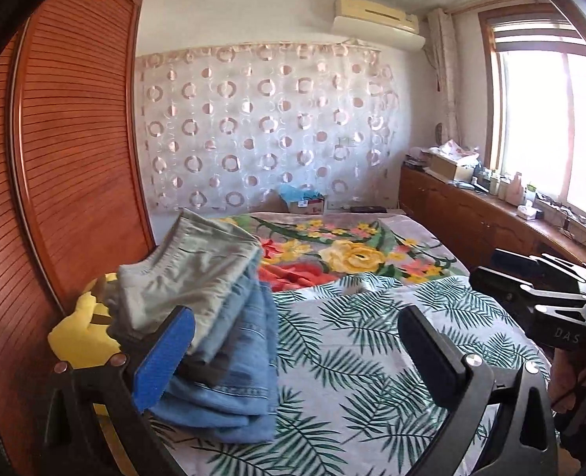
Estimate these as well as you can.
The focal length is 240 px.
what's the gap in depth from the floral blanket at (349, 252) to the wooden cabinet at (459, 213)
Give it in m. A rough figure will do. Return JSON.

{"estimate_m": 0.3}

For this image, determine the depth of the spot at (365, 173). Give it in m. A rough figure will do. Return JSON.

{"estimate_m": 2.1}

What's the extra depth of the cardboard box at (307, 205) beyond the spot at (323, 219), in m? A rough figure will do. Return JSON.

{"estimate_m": 0.5}

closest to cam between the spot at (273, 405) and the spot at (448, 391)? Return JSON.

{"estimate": "spot at (448, 391)"}

